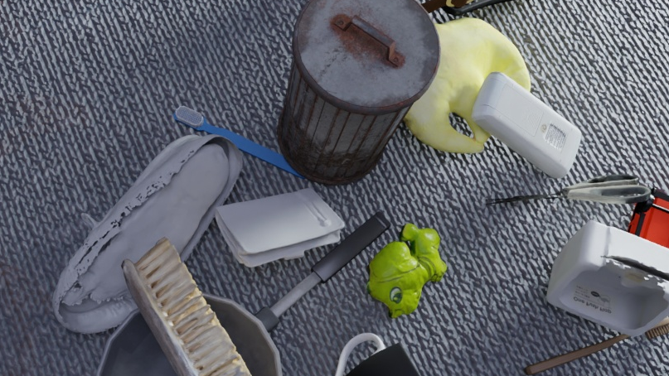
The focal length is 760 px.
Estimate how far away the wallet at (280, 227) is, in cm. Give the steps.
Edge pixels: (225, 240), (339, 216)
Physical size across the line of sight ≈ 12.0 cm
Size in the image = √((339 − 225)² + (240 − 216)²) = 116 px
Depth = focal length × physical size ÷ size in the image = 760 × 12.0 ÷ 116 = 78.6 cm
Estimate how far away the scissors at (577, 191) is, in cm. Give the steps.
Edge pixels: (489, 200), (649, 199)
Physical size across the line of sight ≈ 16.9 cm
Size in the image = √((649 − 489)² + (200 − 199)²) = 160 px
Depth = focal length × physical size ÷ size in the image = 760 × 16.9 ÷ 160 = 80.3 cm
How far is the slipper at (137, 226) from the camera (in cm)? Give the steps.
Edge pixels: (230, 142), (63, 327)
Physical size across the line of sight ≈ 25.3 cm
Size in the image = √((230 − 63)² + (327 − 142)²) = 249 px
Depth = focal length × physical size ÷ size in the image = 760 × 25.3 ÷ 249 = 77.2 cm
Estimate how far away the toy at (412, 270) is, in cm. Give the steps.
Edge pixels: (438, 232), (373, 298)
Physical size across the line of sight ≈ 9.6 cm
Size in the image = √((438 − 373)² + (298 − 232)²) = 93 px
Depth = focal length × physical size ÷ size in the image = 760 × 9.6 ÷ 93 = 78.5 cm
